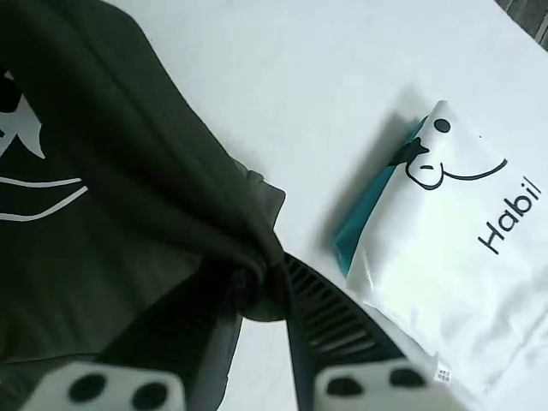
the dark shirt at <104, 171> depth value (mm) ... 161
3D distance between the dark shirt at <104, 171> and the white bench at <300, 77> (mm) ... 166
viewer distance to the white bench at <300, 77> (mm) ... 278
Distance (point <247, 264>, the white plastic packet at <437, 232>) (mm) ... 173
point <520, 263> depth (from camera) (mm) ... 274
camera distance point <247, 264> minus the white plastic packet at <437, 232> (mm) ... -127
